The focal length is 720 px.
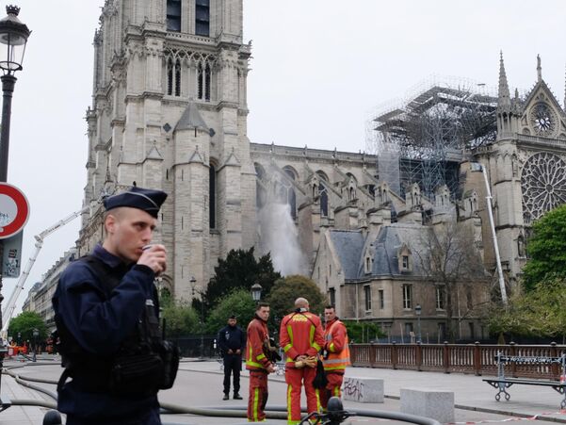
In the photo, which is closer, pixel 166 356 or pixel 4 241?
pixel 166 356

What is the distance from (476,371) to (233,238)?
116 feet

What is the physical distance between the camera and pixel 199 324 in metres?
47.7

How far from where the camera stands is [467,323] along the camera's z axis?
2180 inches

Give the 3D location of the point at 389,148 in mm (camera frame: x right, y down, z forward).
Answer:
(10911, -6572, 74088)

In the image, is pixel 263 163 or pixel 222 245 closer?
pixel 222 245

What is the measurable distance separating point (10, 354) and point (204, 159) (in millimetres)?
21716

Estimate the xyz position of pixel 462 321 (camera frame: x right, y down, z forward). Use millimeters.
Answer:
(13625, 8278, 54822)

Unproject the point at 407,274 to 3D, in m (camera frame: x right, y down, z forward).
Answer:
(8.90, 4.45, 51.77)

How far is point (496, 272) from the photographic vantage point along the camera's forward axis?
196ft

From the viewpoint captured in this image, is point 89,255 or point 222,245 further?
point 222,245

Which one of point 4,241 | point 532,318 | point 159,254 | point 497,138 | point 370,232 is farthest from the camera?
point 497,138

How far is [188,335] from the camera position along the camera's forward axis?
47.1m

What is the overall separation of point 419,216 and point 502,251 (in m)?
9.80

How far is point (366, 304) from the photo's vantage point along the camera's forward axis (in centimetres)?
5162

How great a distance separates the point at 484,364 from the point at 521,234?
4272 centimetres

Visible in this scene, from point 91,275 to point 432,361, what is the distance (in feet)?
79.3

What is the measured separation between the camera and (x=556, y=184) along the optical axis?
68.0 metres

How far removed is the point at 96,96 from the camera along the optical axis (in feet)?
240

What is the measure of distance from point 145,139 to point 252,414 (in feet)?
160

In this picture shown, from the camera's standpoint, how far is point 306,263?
6061 centimetres

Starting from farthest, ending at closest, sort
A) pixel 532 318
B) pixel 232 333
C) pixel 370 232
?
pixel 370 232 → pixel 532 318 → pixel 232 333

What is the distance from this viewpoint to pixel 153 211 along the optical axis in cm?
328
